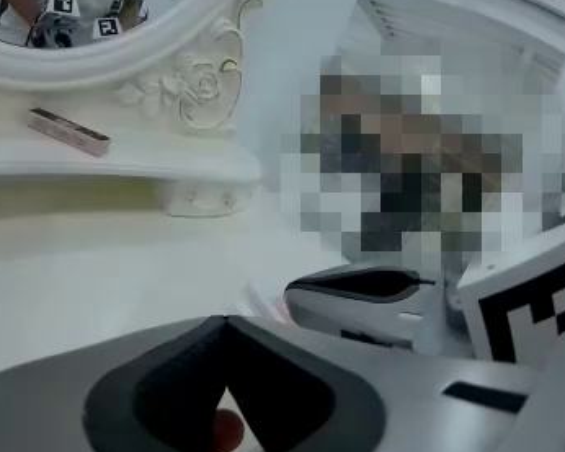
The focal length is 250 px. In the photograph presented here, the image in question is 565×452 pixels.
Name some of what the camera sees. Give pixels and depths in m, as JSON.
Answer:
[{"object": "slim dark tube", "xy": [69, 129], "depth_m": 0.199}]

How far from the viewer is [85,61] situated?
0.637ft

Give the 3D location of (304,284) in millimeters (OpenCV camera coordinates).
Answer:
(17, 44, 186)

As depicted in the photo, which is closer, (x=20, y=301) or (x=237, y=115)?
(x=20, y=301)

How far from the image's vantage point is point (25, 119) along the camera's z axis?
18.3 cm

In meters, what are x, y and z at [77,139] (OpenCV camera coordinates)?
(-0.227, -0.095, 0.204)

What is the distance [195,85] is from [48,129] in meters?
0.224

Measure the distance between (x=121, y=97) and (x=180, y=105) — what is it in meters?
0.097

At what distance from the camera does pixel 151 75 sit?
278 millimetres

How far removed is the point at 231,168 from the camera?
1.191 ft

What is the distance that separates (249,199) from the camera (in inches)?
17.51

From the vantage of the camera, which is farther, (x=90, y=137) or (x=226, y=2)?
(x=226, y=2)

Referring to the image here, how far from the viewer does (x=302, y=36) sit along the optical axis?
18.07 inches

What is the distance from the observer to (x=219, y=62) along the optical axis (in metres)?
0.342

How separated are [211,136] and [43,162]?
0.986ft

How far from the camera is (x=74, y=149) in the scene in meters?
0.206

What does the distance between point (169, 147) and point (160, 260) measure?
0.169m

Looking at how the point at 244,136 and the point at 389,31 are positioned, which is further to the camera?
the point at 389,31
